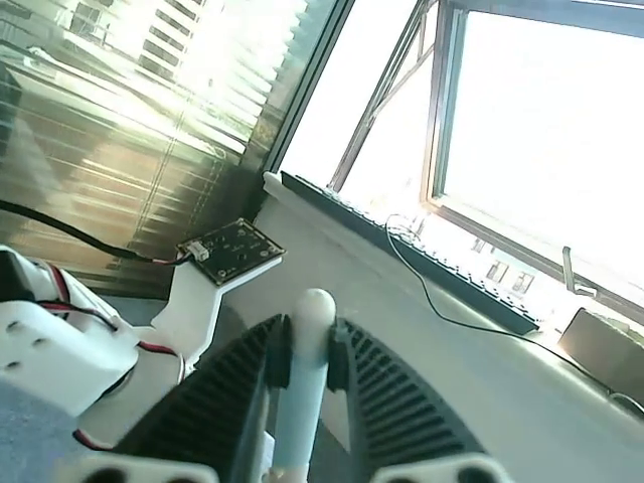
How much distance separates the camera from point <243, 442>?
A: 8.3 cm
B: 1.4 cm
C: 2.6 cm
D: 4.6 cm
A: 8.3 cm
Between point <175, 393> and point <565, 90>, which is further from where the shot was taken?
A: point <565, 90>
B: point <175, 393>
A: point <565, 90>
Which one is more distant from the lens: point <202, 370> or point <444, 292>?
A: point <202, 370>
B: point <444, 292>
B: point <444, 292>
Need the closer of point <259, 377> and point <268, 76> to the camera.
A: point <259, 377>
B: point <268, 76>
A: point <259, 377>
